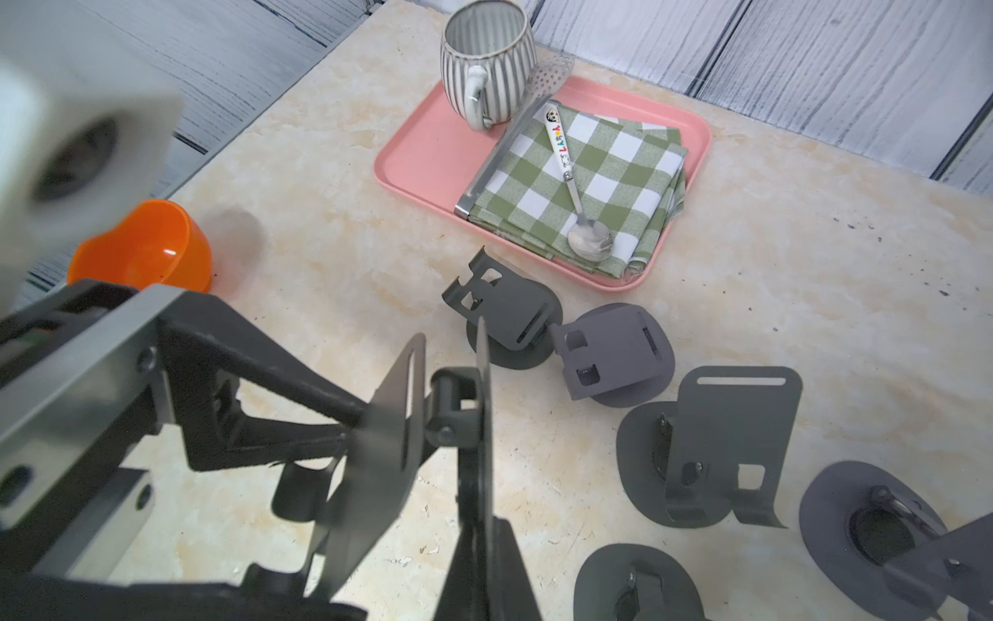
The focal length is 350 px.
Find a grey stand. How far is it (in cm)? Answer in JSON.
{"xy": [684, 445], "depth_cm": 19.0}
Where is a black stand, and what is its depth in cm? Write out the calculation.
Pixel: (518, 305)
Endpoints: (465, 284), (553, 350)
Size in pixels = sqrt((553 - 465)^2 + (350 - 284)^2) = 110 px
Physical size: about 9.3 cm
Depth = focal length * physical size / size in pixels = 350 * 9.3 / 110 = 29.6 cm
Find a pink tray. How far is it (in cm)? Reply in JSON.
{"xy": [432, 156], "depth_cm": 38.9}
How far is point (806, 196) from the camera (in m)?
0.328
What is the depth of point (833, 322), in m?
0.281
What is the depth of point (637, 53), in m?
0.409
